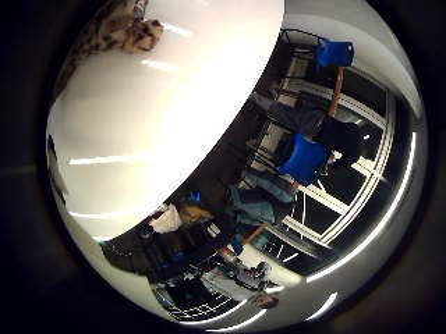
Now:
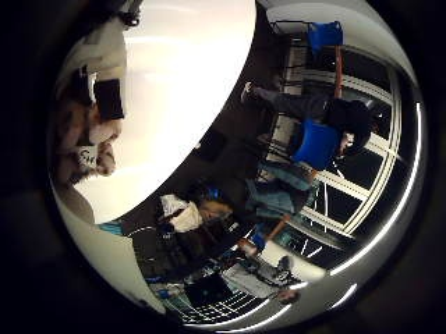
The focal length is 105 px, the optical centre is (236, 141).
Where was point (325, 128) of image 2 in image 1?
[315, 145]
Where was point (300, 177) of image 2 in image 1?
[284, 189]
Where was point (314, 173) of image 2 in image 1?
[296, 185]
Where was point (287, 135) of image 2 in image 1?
[274, 143]
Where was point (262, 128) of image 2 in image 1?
[252, 134]
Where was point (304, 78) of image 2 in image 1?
[300, 90]
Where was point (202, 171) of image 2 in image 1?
hidden
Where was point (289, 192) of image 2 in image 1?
[271, 203]
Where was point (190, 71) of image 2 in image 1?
[189, 77]
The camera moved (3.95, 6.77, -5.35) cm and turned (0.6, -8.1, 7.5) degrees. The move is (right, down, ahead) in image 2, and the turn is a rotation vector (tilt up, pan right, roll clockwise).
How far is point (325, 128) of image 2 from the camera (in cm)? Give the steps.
Same point in image 1: (315, 145)
Lens distortion: too large to triangulate
Estimated depth ≈ 81.9 cm
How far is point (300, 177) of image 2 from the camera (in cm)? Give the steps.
Same point in image 1: (284, 189)
Lens distortion: too large to triangulate
Estimated depth ≈ 93.9 cm
